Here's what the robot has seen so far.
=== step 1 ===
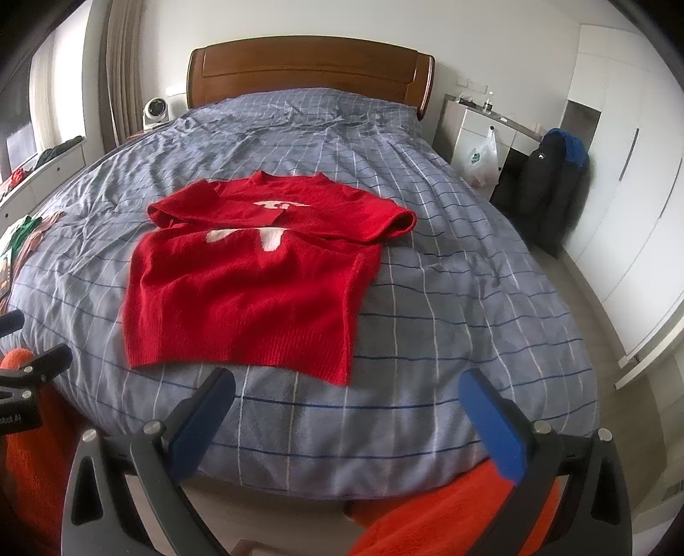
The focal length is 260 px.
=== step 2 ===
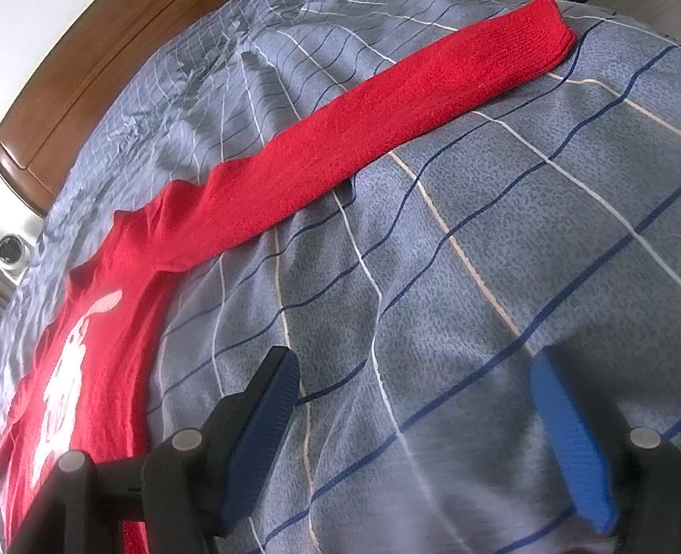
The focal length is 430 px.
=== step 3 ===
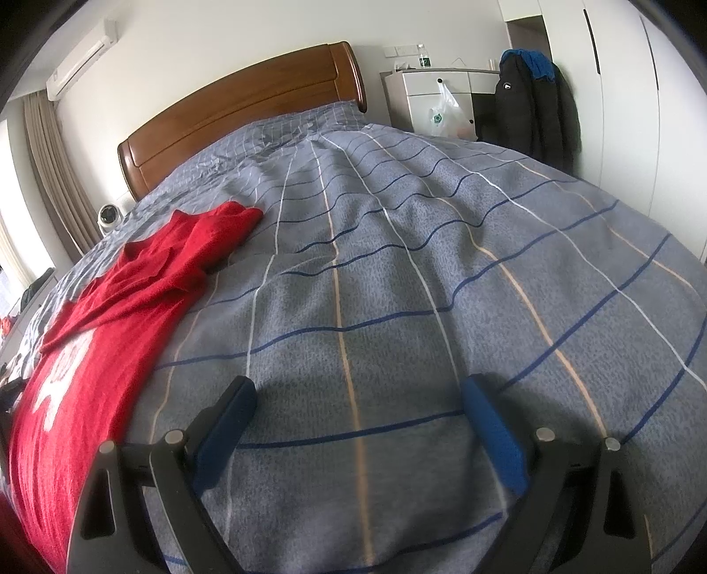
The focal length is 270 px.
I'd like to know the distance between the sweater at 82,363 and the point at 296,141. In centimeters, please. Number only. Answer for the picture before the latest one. 28.8
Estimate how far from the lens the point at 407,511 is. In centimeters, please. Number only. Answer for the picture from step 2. 11.0
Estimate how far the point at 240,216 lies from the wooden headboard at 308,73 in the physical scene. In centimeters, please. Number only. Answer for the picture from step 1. 161.9
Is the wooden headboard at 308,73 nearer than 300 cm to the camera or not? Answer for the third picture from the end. Yep.
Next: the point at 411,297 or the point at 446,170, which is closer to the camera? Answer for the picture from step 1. point at 411,297
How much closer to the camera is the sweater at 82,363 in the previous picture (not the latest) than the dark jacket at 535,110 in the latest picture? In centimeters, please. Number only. 66.3
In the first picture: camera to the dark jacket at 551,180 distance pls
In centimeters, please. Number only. 125.8
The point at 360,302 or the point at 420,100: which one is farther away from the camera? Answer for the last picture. point at 420,100
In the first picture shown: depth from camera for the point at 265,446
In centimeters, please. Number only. 21.2
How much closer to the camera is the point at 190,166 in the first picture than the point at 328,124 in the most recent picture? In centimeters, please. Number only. 52.8
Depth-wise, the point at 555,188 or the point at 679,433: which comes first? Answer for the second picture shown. point at 679,433
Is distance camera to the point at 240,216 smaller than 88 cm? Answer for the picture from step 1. Yep.
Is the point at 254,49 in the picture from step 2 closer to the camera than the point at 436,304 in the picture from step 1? Nope.
